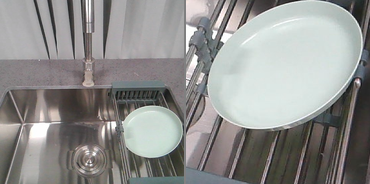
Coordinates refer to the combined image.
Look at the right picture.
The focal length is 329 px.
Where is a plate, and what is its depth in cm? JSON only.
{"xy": [285, 62], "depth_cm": 38.5}
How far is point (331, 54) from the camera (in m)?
0.36
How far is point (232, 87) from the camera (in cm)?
38.9
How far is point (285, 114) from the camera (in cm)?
34.0
